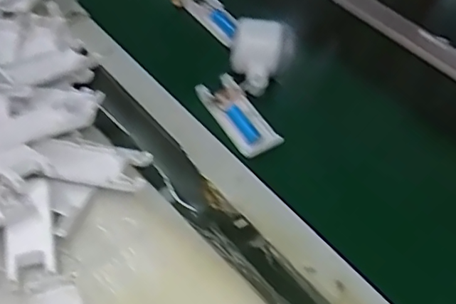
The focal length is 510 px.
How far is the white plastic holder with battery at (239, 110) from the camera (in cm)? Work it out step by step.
Edge pixels: (201, 84), (260, 154)
Actual span ≈ 9.3 cm
Span in the image = √((260 - 201)² + (154 - 84)²) = 92 px
Depth = focal length × actual span / span in the image = 510 × 9.3 / 92 = 51.6 cm
